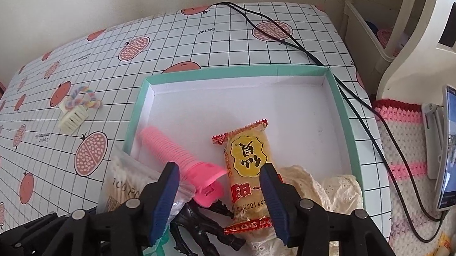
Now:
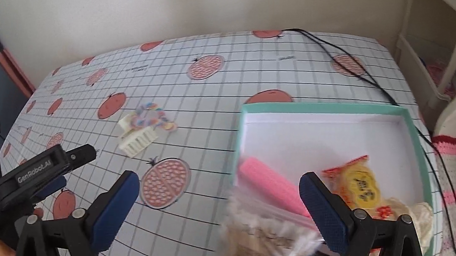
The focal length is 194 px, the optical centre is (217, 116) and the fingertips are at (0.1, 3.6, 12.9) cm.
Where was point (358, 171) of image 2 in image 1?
[248, 135]
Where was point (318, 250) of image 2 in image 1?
[200, 214]
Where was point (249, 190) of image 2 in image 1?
[145, 155]
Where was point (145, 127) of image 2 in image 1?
[74, 107]
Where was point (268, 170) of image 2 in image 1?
[160, 137]
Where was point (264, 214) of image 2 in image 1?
[133, 171]
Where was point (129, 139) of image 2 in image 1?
[64, 119]
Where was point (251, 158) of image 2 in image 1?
[150, 126]
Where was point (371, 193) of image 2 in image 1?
[256, 159]
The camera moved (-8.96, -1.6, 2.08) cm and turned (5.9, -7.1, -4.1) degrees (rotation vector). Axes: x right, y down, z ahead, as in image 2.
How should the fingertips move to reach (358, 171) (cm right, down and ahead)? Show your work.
In image 1: (248, 135)
Lens distortion: too large to triangulate
Estimated depth ≈ 14.3 cm
Right of the camera ≈ 13.5 cm
Down from the camera ≈ 5.2 cm
From the fingertips = (right, down, depth) - fingertips = (13.5, 5.2, 14.3) - (0.1, 3.6, 12.9) = (13.4, 1.6, 1.4) cm
If I closed now, would that point be between the fingertips? no
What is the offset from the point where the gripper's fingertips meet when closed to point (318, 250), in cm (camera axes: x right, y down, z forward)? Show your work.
In image 1: (200, 214)
Lens distortion: too large to triangulate
Estimated depth ≈ 11.9 cm
Right of the camera ≈ 8.7 cm
Down from the camera ≈ 11.5 cm
From the fingertips = (right, down, depth) - fingertips = (8.7, 11.5, 11.9) - (0.1, 3.6, 12.9) = (8.6, 7.9, -1.0) cm
If I closed now, would that point be between the fingertips? no
